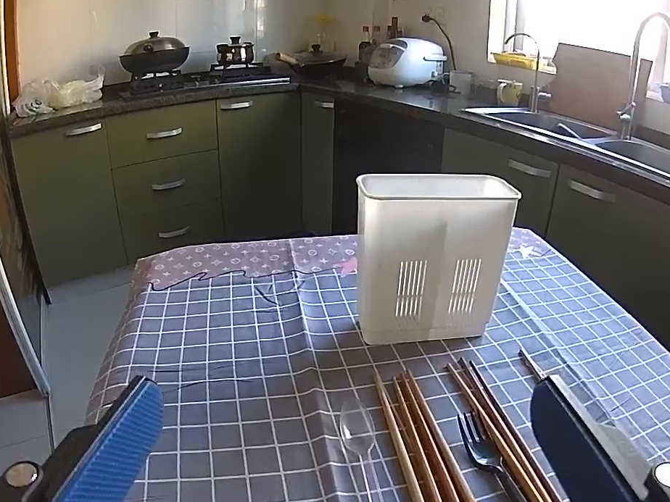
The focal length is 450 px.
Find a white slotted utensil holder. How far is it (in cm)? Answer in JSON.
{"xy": [436, 257], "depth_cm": 38.7}
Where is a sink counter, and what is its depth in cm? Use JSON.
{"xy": [640, 146], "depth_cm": 108.5}
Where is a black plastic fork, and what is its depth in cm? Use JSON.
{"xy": [502, 479], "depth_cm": 28.8}
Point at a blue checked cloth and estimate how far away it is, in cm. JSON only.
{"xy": [242, 363], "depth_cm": 40.2}
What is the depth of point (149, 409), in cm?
10.1
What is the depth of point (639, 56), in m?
1.009
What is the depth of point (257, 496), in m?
0.276
